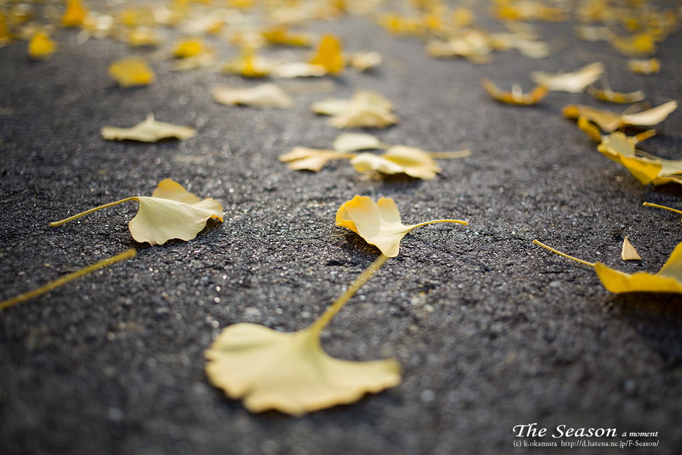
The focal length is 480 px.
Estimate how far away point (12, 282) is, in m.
0.18
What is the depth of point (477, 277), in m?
0.20
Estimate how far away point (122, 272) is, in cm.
18.9
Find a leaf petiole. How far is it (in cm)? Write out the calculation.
Location: (91, 210)
Edge pixels: (50, 225), (136, 196)
Apparent span = √((136 − 50)² + (225 − 196)²) = 91 px
Actual span ≈ 4.0 cm
Distance = focal length × actual span / apparent span = 480 × 4.0 / 91 = 21.1 cm
